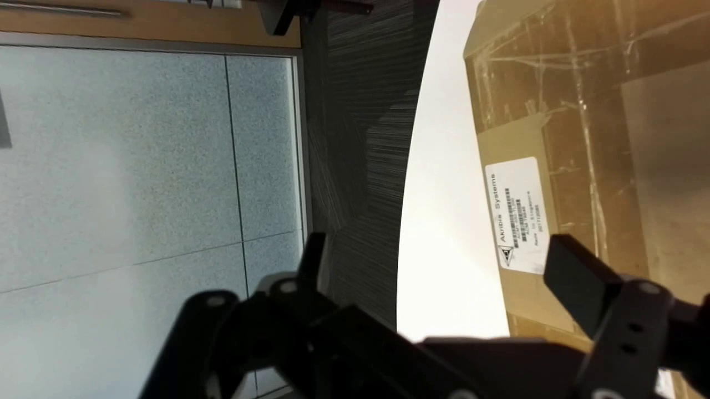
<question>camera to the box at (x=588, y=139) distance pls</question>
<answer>Depth: 22cm.</answer>
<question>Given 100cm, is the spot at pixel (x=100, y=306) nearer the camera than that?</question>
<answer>nope</answer>
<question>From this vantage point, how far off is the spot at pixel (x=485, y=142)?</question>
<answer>Its depth is about 30cm.</answer>
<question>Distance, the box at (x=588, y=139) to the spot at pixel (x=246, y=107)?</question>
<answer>Around 225cm.</answer>
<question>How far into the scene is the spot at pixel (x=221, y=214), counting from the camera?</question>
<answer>Looks like 231cm.</answer>
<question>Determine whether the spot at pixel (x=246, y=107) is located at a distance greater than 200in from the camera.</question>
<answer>nope</answer>
